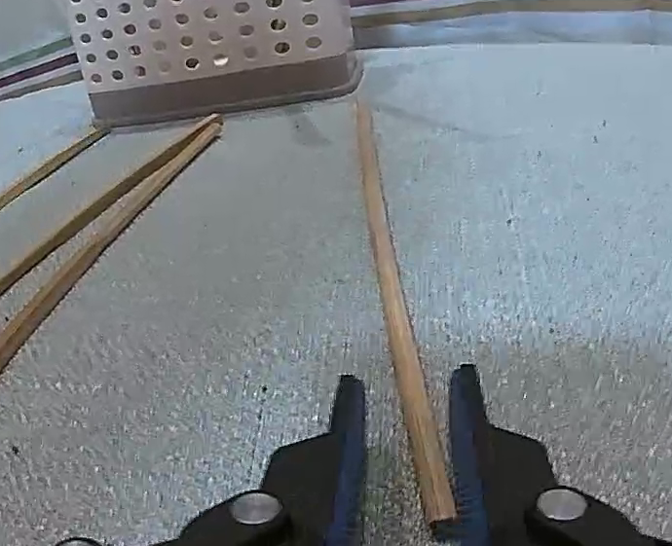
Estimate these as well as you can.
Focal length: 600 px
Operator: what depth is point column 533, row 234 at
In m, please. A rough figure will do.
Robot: 0.19 metres
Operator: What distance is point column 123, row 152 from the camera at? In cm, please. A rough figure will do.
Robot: 32 centimetres
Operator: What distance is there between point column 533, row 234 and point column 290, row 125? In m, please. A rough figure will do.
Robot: 0.16 metres
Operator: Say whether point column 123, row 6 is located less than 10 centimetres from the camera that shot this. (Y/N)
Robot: N
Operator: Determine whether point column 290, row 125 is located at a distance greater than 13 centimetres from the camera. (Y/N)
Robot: Y
